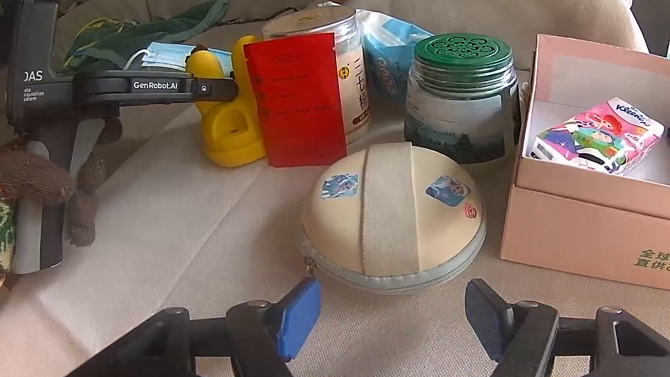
Picture a shutter sliding up over the image from the bottom. Which gets covered first: the yellow foam toy or the round pouch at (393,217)?
Answer: The round pouch
If a sensor reports each object's distance from the lens in meters, which reading would be higher, the round pouch or the yellow foam toy?
Answer: The yellow foam toy
Is the claim 'the yellow foam toy is not on the right side of the photo' correct?
Answer: Yes
If a banner gradually covered the image from the top down, which of the yellow foam toy or the round pouch would be hidden first?
Answer: The yellow foam toy
In a top-bottom mirrored copy of this photo, which side shows the yellow foam toy, right or left?
Answer: Left
Would `dist(the round pouch) < dist(the yellow foam toy)` evaluate to true, with dist measured from the camera?
Answer: Yes
